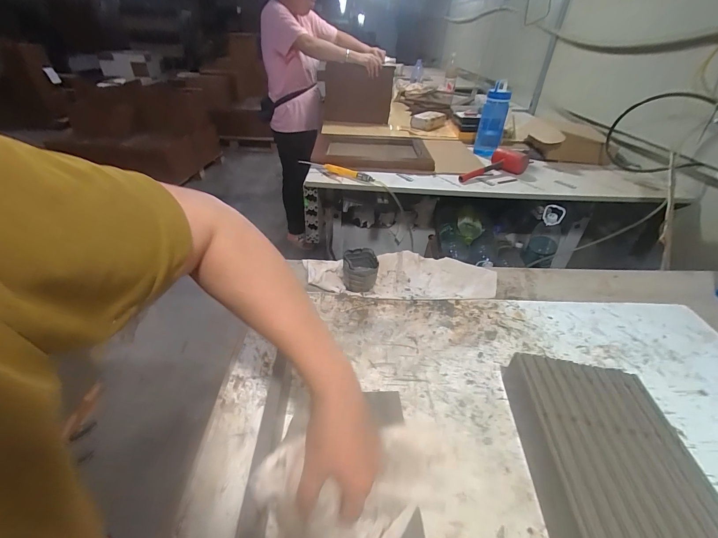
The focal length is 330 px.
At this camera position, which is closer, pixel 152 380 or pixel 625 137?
pixel 625 137

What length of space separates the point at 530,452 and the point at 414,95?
2.28 m

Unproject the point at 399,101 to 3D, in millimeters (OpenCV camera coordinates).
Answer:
(282, -1157, 2280)

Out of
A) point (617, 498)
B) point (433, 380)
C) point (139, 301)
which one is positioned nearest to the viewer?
point (139, 301)

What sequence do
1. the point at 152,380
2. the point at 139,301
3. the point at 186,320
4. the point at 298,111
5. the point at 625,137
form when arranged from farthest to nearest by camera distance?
the point at 298,111
the point at 186,320
the point at 152,380
the point at 625,137
the point at 139,301

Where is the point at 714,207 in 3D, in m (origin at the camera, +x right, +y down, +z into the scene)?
(1.170, -0.201, 1.087)

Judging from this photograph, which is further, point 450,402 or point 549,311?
point 549,311

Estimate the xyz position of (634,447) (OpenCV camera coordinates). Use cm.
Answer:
(29.7, 19.3, 35.5)

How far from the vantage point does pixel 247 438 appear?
1.325ft

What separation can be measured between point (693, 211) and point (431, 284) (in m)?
1.19

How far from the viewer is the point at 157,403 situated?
1521 mm

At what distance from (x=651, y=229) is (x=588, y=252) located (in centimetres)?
23.1

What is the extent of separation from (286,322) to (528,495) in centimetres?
33.6

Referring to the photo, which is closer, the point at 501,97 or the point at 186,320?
the point at 501,97

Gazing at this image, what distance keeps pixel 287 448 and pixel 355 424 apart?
7.7 centimetres

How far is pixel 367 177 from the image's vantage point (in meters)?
1.16

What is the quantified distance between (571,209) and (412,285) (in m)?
1.20

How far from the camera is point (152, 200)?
23.6 cm

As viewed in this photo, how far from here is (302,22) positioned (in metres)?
2.12

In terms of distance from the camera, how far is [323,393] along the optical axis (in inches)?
11.23

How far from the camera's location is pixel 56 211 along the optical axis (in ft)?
0.57

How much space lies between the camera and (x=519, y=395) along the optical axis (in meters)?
0.46

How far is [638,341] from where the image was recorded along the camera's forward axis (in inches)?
22.02
